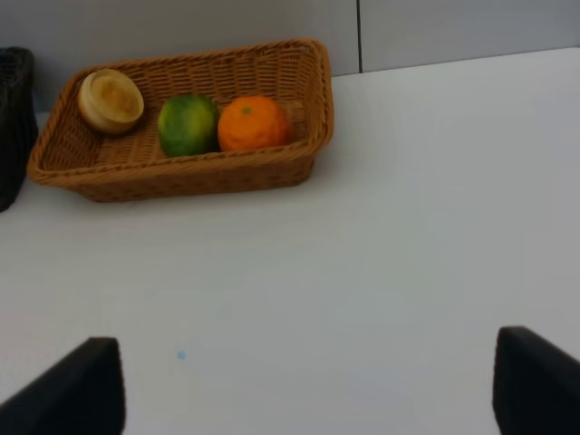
Input: distance camera the spot at x=177, y=51
Give it in cm.
Output: 65.6
Input: Camera distance of the spot at x=313, y=410 in cm?
Output: 39.4
Input: Judging from the image, how far is the spot at x=410, y=312 from the spot at x=343, y=303 in cm?
Output: 5.4
Input: Not the pixel distance, the real one: how far is the spot at x=177, y=51 from the spot at x=458, y=254 in cm?
Output: 40.7
Input: Tell me the distance between the spot at x=28, y=364 and the spot at x=313, y=410. Give it in cm.
Output: 24.0
Input: If I'm looking through this camera, how far away is the spot at x=410, y=312 in cm?
Output: 43.8
